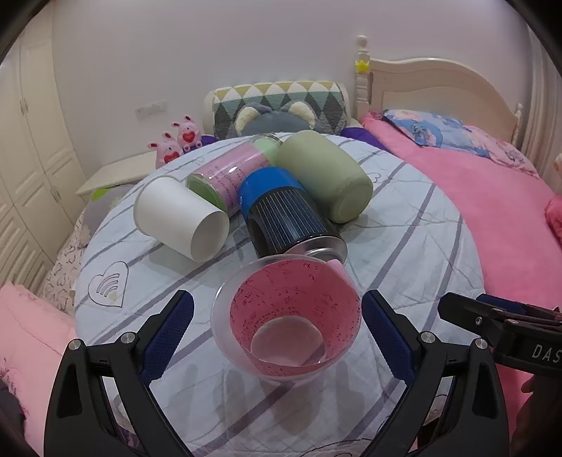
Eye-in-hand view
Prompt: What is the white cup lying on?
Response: The round striped table top

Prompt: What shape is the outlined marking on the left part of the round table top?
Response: Heart

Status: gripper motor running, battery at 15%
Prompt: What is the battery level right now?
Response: The battery is at 15%.

Prompt: Please identify which of the point at (403, 246) and pixel (211, 50) is nearest the camera.
Response: The point at (403, 246) is closer to the camera.

Prompt: Report the depth value at the point at (281, 218).
Response: Around 154 millimeters.

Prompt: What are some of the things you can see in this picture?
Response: Cups, a round table, pink bedding, a headboard, cabinet doors and black gripper fingers

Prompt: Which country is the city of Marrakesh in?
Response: Morocco

